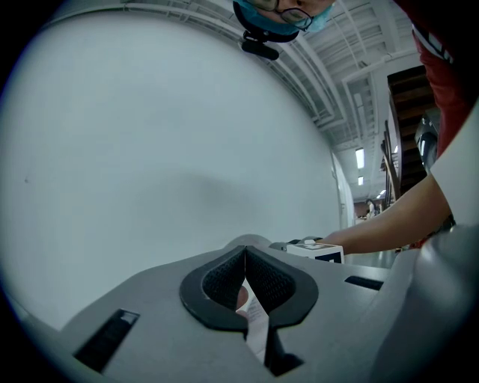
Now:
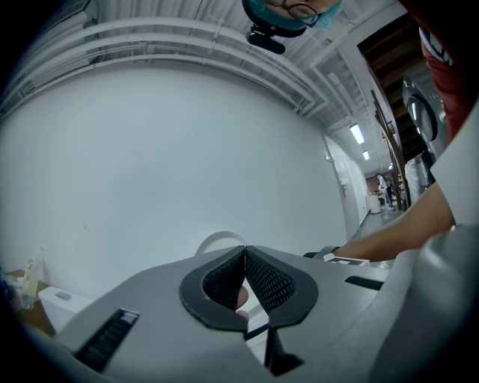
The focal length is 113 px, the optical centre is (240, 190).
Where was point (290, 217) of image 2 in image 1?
[308, 226]
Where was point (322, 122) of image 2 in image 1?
[331, 138]
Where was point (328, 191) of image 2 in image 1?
[332, 206]
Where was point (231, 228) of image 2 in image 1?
[254, 231]
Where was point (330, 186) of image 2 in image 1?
[334, 202]
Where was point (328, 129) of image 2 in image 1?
[334, 147]
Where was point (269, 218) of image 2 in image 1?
[292, 225]
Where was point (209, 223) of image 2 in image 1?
[227, 219]
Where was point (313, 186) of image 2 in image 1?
[324, 198]
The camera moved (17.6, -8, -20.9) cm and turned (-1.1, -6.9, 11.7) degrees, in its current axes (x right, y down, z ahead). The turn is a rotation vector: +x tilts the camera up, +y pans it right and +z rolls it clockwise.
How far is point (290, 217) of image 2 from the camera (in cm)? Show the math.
Match in image 1: (308, 226)
Lens distortion: too large to triangulate
Depth by eye ≈ 82.4 cm
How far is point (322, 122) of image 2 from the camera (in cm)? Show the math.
Match in image 1: (331, 138)
Lens distortion: too large to triangulate
Depth by eye ≈ 187.6 cm
